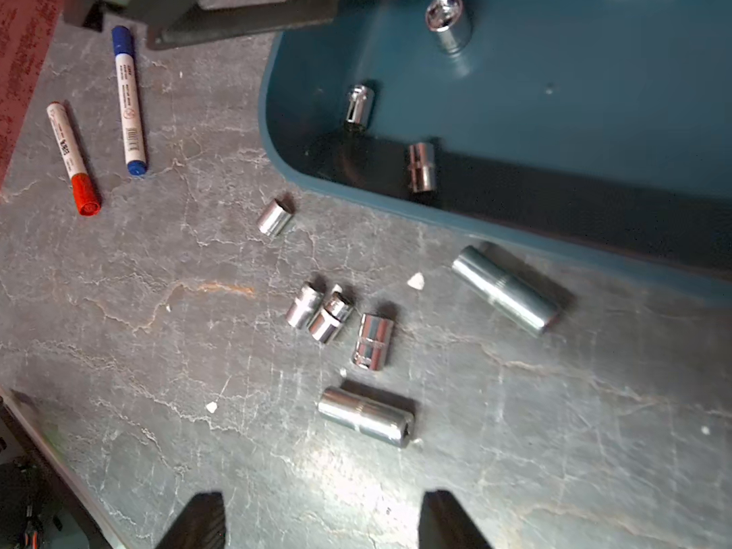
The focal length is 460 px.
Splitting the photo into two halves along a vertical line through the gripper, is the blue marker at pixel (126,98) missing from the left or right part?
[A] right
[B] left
A
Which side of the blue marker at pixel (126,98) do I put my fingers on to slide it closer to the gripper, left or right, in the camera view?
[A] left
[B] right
A
